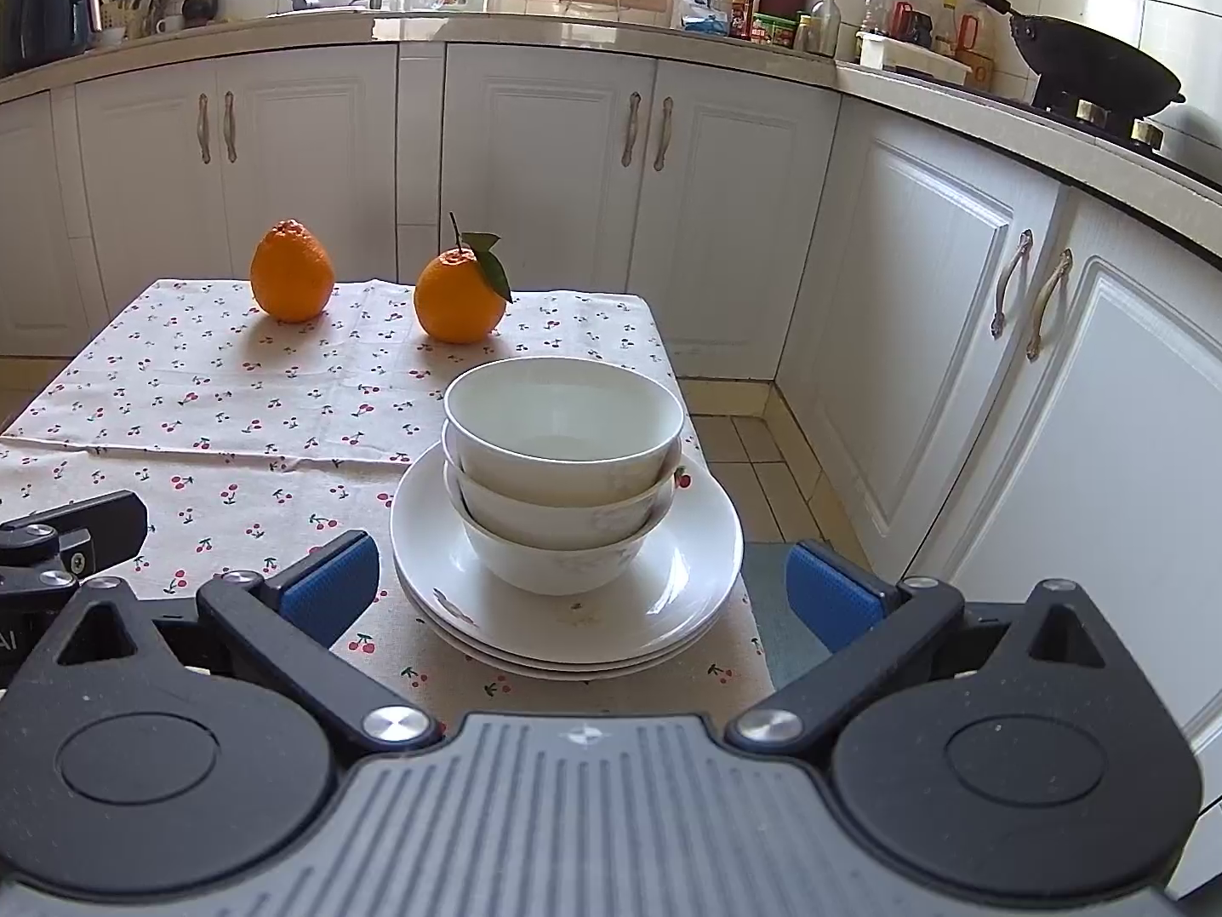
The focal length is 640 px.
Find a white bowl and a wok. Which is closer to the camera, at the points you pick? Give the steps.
White bowl: at (546, 430), depth ≈ 32.1 cm
Wok: at (1081, 61), depth ≈ 60.5 cm
Compare the depths: 32.1 < 60.5
Answer: white bowl
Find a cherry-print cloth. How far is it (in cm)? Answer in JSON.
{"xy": [263, 438], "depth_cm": 41.5}
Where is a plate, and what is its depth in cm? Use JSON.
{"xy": [683, 573], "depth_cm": 32.3}
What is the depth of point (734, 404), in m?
1.466
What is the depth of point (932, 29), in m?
1.143
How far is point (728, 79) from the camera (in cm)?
105.7
